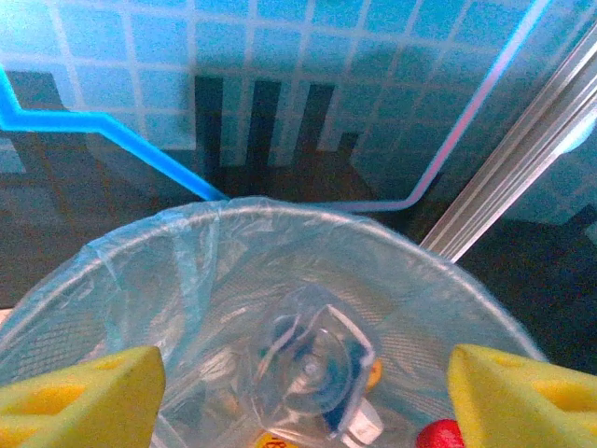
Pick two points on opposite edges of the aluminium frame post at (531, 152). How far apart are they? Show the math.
Real size ≈ 5.0 cm
Opposite edges: (507, 133), (547, 165)
Size in pixels = sqrt((547 - 507)^2 + (165 - 133)^2) = 51 px
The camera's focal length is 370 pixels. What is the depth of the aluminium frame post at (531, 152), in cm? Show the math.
Depth = focal length * real size / size in pixels = 370 * 5.0 / 51 = 36.3 cm
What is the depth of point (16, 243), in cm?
33.8
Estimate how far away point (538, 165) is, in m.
0.362
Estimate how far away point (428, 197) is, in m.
0.430
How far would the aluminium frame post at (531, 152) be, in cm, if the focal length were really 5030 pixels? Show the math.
Depth = focal length * real size / size in pixels = 5030 * 5.0 / 51 = 493.1 cm
